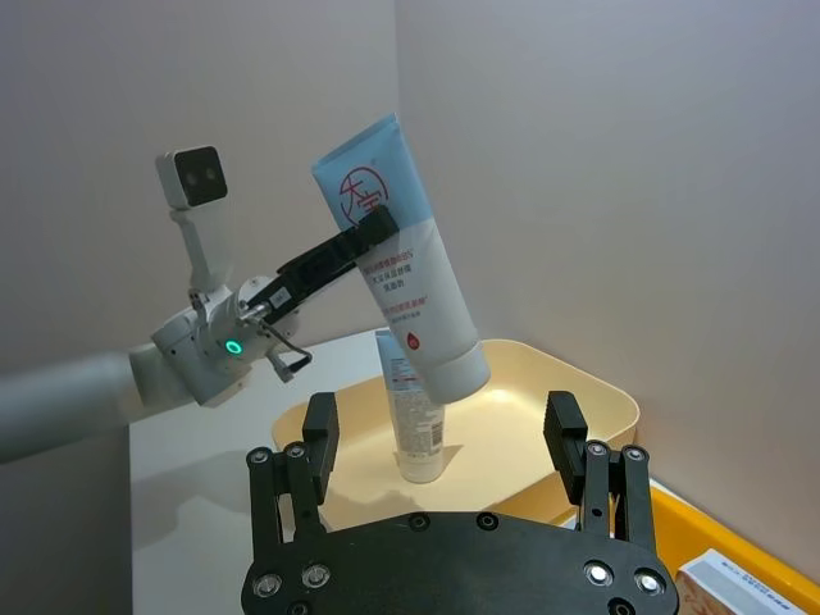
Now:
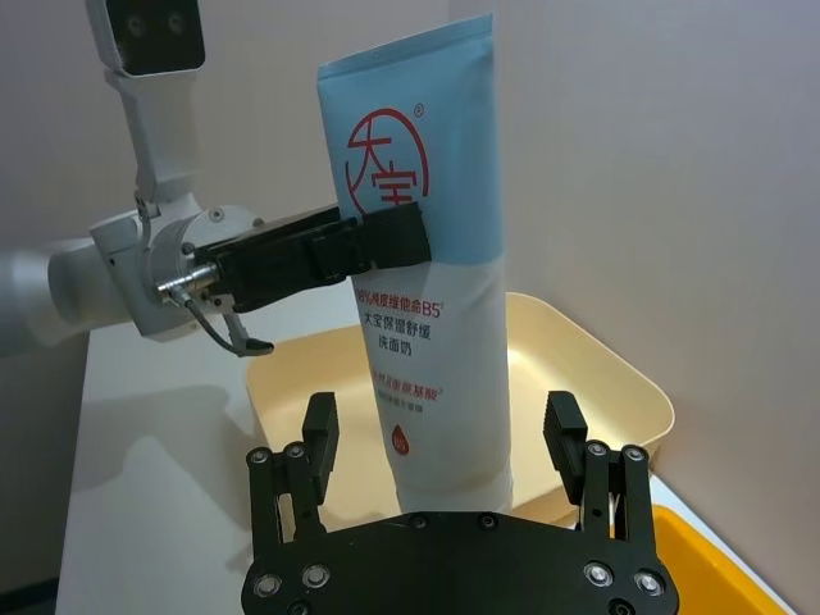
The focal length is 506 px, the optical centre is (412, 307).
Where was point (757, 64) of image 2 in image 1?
[629, 132]
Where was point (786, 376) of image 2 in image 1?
[709, 357]
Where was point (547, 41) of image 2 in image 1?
[485, 136]
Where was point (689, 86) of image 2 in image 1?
[590, 153]
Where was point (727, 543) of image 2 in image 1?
[707, 518]
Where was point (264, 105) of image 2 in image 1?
[265, 216]
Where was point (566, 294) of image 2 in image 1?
[538, 331]
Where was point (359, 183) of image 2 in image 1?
moved
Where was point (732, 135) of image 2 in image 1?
[626, 182]
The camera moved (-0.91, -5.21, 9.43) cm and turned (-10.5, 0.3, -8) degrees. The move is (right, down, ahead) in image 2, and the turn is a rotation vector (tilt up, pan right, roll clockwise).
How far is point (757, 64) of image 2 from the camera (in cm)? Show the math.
Match in image 1: (629, 132)
Lens distortion: small
With the camera's turn undone = (629, 132) rotated by (10.5, -0.3, 8) degrees = (674, 56)
Shift in x = 674 - 757 = -83 px
Pixels from centre = 674 - 412 = 262 px
Depth = (focal length * move right - pixels from centre * move ahead) / shift = (506 * (-0.91) - 262 * 9.43) / (-83) = (-460.46 - 2470.66) / (-83) = -2931.12 / (-83) = 35.3 cm
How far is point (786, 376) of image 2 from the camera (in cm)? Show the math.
Match in image 1: (709, 357)
Lens distortion: small
With the camera's turn undone = (709, 357) rotated by (10.5, -0.3, 8) degrees = (700, 305)
Shift in x = 700 - 786 = -86 px
Pixels from centre = 700 - 412 = 288 px
Depth = (focal length * move right - pixels from centre * move ahead) / shift = (506 * (-0.91) - 288 * 9.43) / (-86) = (-460.46 - 2715.84) / (-86) = -3176.3 / (-86) = 36.9 cm
